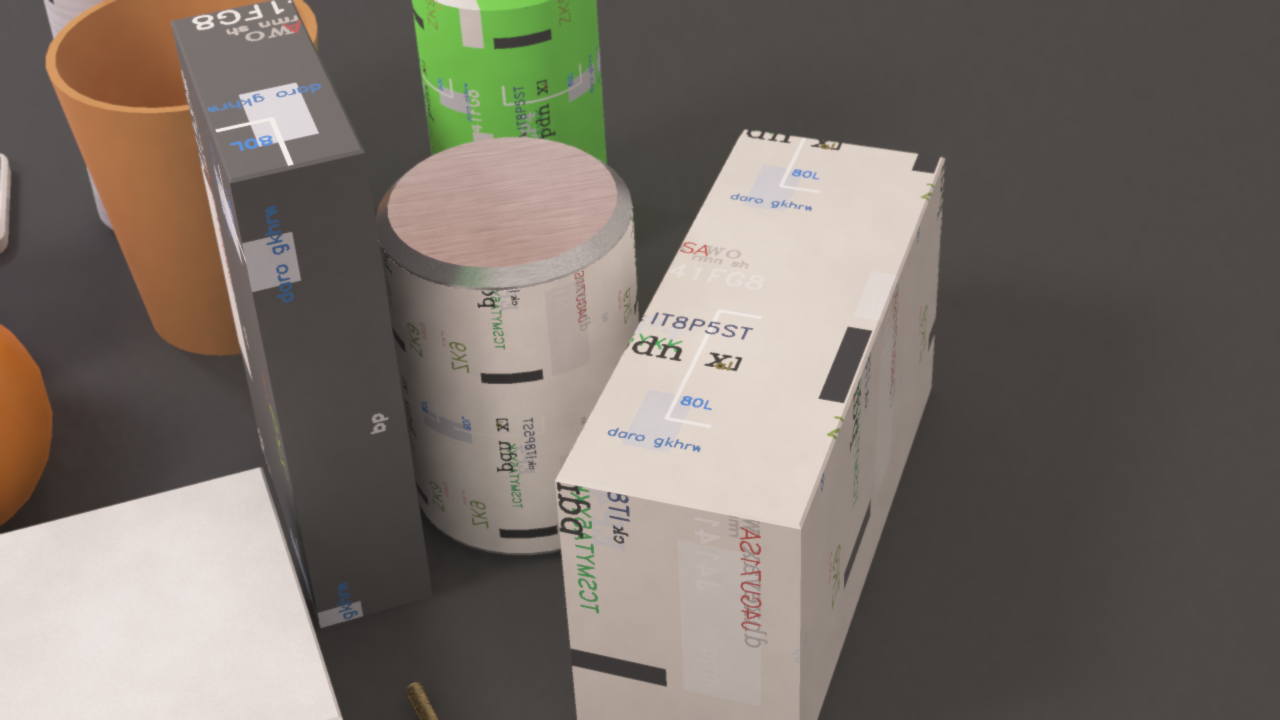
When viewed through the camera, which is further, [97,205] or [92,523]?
[97,205]

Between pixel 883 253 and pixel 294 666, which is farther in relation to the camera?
pixel 883 253

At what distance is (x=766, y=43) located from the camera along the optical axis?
2.814ft

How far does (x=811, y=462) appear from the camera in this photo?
20.06 inches

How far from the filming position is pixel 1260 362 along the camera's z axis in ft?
2.22

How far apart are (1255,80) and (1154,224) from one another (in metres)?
0.12

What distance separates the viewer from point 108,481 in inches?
25.83

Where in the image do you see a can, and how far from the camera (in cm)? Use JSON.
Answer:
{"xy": [504, 326], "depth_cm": 56.0}

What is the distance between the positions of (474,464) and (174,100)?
8.14 inches

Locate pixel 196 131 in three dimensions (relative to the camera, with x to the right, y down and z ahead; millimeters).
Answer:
(-127, -65, 577)

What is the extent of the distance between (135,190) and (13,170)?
0.574 feet

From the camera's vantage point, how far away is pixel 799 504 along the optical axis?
1.633 feet

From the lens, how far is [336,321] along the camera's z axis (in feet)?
1.76

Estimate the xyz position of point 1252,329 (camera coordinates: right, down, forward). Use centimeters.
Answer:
(21.0, -1.0, 69.2)

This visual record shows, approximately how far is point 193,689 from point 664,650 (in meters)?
0.12

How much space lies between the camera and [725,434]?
1.704ft

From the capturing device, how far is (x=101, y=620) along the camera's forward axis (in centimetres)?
54.0

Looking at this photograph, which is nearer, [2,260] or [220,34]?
[220,34]
